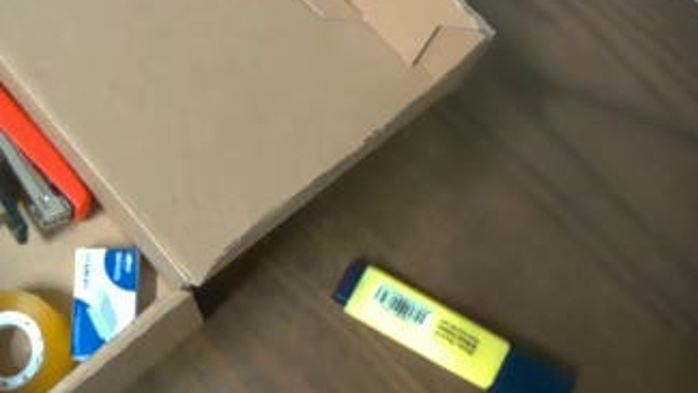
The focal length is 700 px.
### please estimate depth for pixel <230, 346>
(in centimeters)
Approximately 33.0 cm.

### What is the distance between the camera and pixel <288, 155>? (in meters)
Approximately 0.263 m.

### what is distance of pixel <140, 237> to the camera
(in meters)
Approximately 0.262 m.

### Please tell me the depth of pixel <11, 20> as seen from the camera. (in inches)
Approximately 10.2 in.

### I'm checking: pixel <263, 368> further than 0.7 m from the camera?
No.

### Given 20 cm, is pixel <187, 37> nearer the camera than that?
No.

